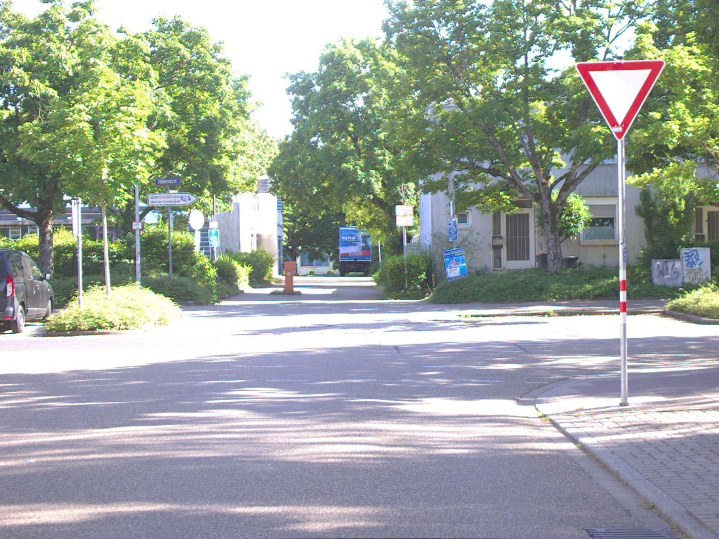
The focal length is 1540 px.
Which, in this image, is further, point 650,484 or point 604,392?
point 604,392

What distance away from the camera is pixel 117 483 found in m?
10.4

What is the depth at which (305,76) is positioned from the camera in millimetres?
76365

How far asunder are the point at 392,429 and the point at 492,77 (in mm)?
30196

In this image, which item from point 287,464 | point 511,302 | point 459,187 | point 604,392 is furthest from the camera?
point 459,187

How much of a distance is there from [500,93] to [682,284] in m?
7.10

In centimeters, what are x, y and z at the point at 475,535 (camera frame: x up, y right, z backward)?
(-143, 63, -831)

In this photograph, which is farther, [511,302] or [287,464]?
[511,302]

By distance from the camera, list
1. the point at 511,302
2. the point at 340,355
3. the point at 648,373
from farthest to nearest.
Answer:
the point at 511,302
the point at 340,355
the point at 648,373

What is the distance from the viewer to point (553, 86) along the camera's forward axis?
42.8 m

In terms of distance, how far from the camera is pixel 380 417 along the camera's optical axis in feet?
46.0

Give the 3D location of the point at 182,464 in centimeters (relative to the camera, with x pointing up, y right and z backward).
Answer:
(-141, -129, -1125)

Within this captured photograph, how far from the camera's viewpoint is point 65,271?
142 ft

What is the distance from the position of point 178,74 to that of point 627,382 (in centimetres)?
2605

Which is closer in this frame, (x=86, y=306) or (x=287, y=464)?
(x=287, y=464)

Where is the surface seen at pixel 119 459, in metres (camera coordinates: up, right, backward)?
(-1.42, -1.81, -11.63)

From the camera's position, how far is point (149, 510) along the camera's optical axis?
30.1 feet

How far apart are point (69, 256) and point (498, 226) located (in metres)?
15.4

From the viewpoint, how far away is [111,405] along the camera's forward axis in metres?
15.8

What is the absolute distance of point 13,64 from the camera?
3851 centimetres

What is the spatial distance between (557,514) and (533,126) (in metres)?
35.0

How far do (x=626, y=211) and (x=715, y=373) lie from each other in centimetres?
3425

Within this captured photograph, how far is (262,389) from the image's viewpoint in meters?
17.1
